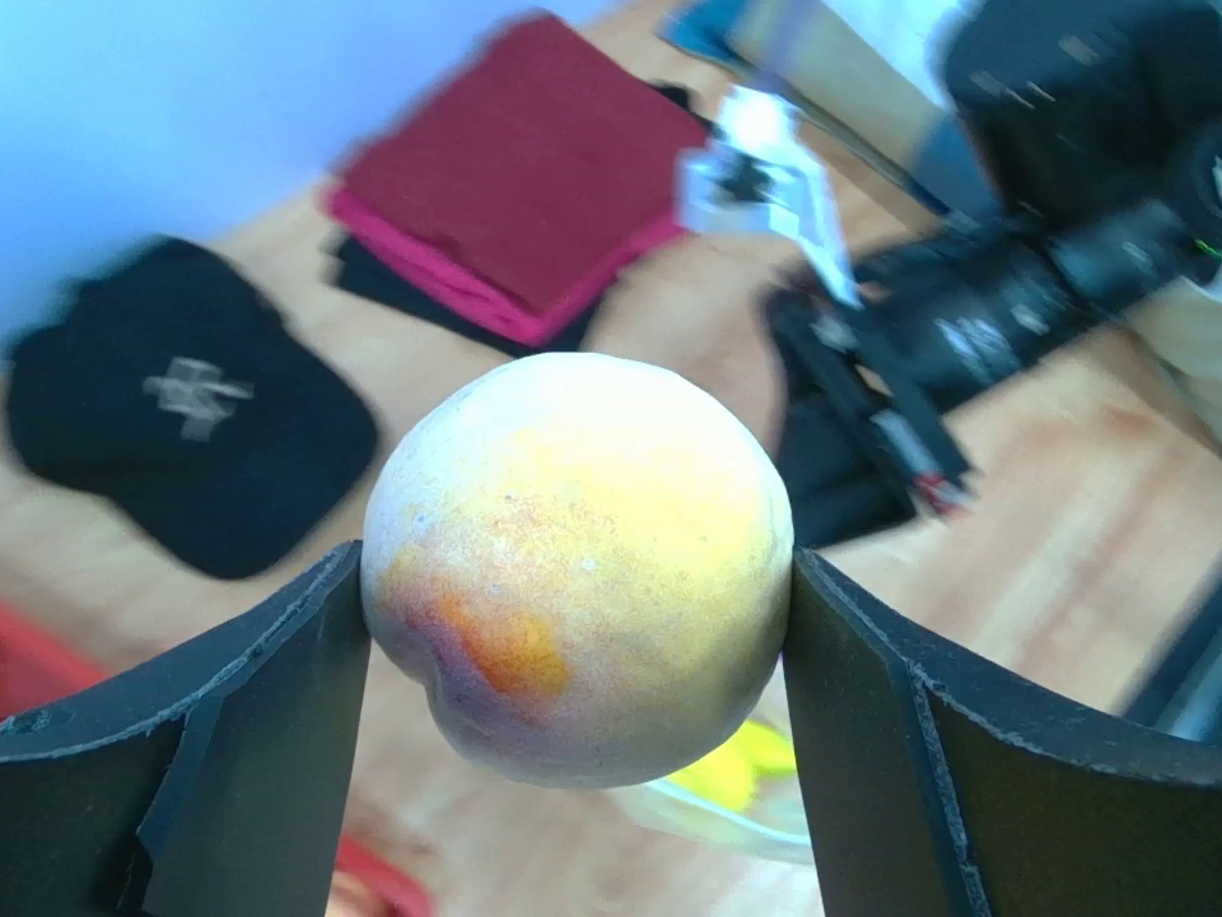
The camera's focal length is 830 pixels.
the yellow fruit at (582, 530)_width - 6.6 cm
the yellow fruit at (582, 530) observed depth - 11.6 cm
